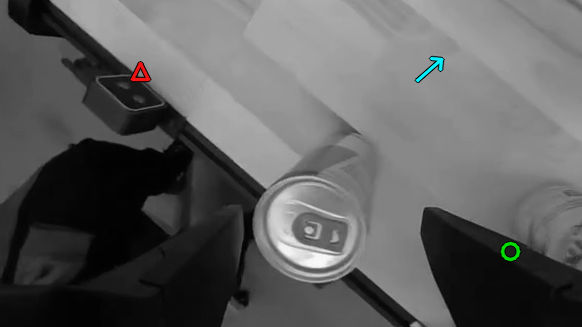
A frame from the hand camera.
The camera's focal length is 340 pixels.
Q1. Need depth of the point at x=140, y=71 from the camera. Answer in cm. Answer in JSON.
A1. {"estimate_cm": 31.0}

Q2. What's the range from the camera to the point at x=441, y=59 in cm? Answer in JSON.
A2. {"estimate_cm": 23.8}

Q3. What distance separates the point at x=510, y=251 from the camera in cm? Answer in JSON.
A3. {"estimate_cm": 7.2}

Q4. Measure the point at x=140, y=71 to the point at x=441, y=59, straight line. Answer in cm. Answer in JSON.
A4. {"estimate_cm": 25.7}

